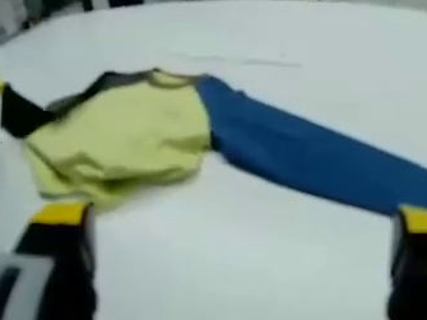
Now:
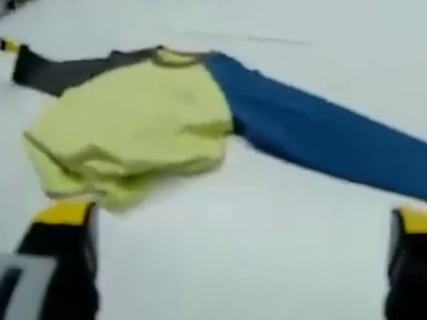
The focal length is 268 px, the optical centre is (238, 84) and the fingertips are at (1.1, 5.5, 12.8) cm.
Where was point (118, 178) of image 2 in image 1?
[99, 182]
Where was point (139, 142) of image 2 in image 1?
[122, 151]
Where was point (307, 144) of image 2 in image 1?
[286, 162]
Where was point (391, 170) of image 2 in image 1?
[369, 186]
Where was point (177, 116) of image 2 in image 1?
[160, 131]
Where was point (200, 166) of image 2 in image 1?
[176, 176]
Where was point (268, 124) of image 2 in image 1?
[245, 141]
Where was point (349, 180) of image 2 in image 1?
[324, 196]
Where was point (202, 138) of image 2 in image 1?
[181, 152]
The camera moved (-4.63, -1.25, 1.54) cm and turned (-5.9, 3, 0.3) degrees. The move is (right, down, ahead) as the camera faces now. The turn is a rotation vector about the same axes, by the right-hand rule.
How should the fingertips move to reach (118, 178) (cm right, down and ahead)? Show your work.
Match in image 1: (99, 182)
Lens distortion: too large to triangulate
Estimated depth ≈ 26.2 cm
Right of the camera ≈ -13.4 cm
Down from the camera ≈ 10.4 cm
From the fingertips = (right, down, depth) − fingertips = (-13.4, 10.4, 26.2) − (1.1, 5.5, 12.8) = (-14.5, 4.9, 13.4) cm
Between the fingers? no
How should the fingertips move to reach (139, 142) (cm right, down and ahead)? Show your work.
Match in image 1: (122, 151)
Lens distortion: too large to triangulate
Estimated depth ≈ 32.0 cm
Right of the camera ≈ -12.7 cm
Down from the camera ≈ 7.4 cm
From the fingertips = (right, down, depth) − fingertips = (-12.7, 7.4, 32.0) − (1.1, 5.5, 12.8) = (-13.8, 1.9, 19.2) cm
Between the fingers? no
